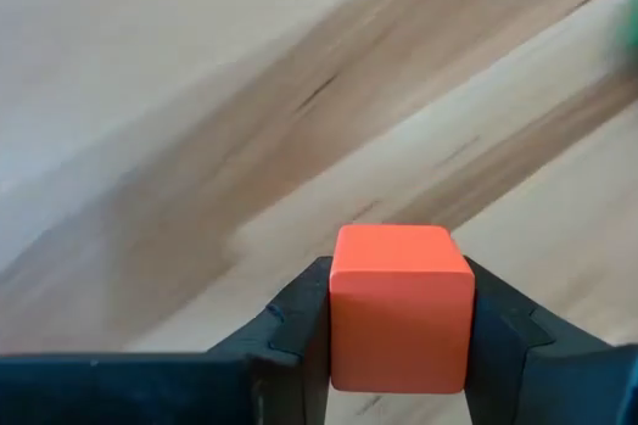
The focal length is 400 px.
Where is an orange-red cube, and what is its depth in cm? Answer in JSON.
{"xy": [398, 305], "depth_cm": 8.1}
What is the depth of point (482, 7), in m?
0.14
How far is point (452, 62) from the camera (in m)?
0.14
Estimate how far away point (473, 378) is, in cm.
8.4
